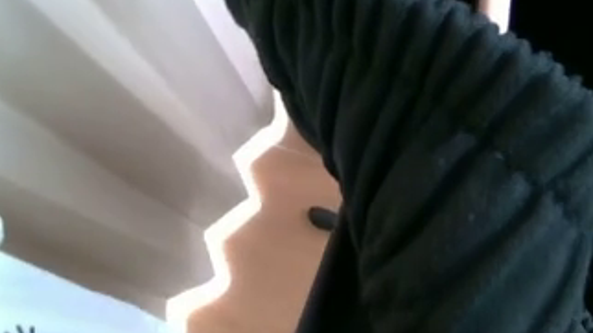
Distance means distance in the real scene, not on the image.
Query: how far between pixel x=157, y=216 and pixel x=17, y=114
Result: My estimate is 38 cm.
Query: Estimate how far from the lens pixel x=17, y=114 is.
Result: It's roughly 92 cm from the lens.
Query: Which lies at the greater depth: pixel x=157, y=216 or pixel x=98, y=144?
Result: It's pixel x=157, y=216.
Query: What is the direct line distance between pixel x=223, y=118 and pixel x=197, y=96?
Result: Somewhere around 10 cm.
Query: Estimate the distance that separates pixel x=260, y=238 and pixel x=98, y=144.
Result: 46 cm or so.
